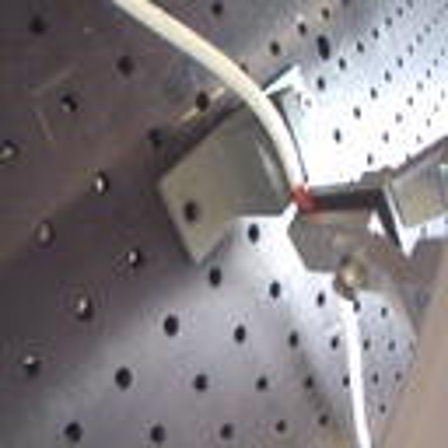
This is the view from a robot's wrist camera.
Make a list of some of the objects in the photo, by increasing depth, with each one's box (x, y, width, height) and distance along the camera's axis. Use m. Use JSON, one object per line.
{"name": "white cable", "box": [112, 0, 192, 192], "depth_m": 0.118}
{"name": "metal bracket", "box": [158, 66, 143, 196], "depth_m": 0.143}

